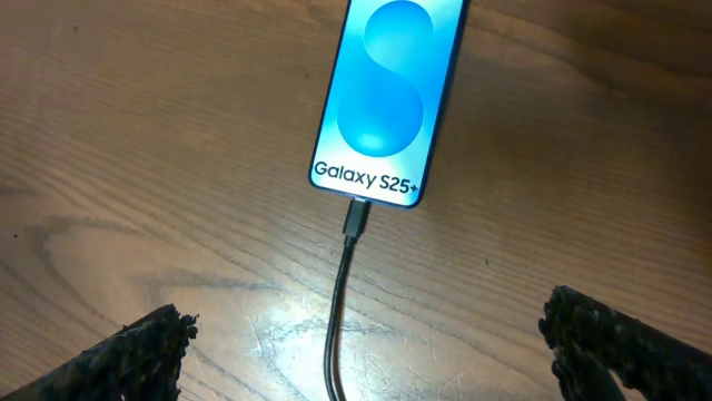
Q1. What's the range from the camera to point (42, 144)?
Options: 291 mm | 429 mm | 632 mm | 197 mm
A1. 291 mm

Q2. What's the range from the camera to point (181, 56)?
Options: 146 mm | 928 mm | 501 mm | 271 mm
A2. 271 mm

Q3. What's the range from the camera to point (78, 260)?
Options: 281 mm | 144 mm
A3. 281 mm

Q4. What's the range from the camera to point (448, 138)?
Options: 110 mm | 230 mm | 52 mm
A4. 230 mm

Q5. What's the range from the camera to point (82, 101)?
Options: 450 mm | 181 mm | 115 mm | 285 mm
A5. 285 mm

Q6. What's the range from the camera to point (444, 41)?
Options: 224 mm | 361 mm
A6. 224 mm

